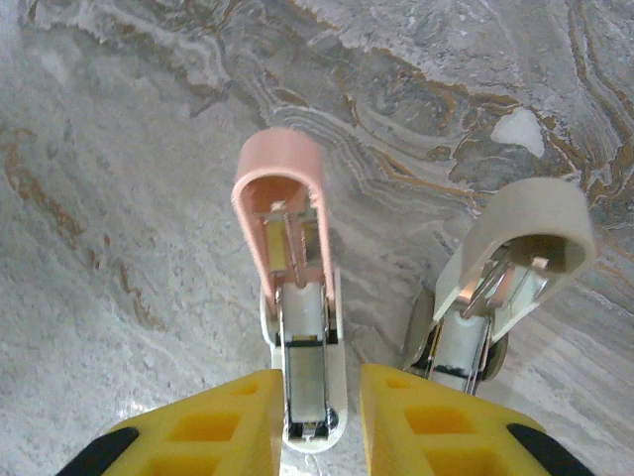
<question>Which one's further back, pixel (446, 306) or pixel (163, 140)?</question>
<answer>pixel (163, 140)</answer>
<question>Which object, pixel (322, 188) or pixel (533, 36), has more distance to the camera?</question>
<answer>pixel (533, 36)</answer>
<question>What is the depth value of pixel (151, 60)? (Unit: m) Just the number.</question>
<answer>0.167</answer>
